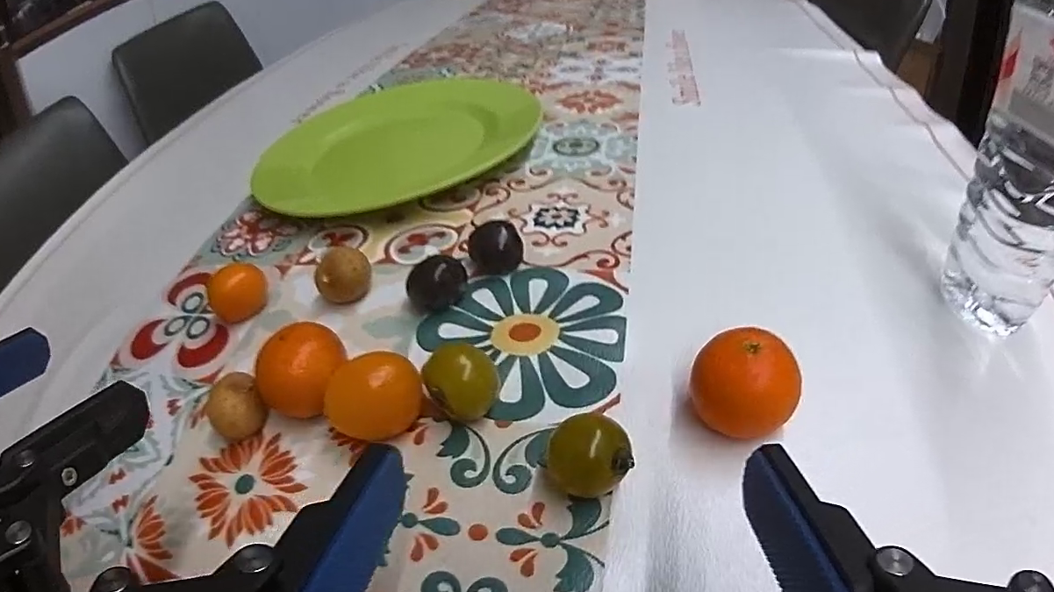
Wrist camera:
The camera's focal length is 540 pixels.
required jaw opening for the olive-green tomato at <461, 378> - 0.03 meters.
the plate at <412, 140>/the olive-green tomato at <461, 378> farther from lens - The plate.
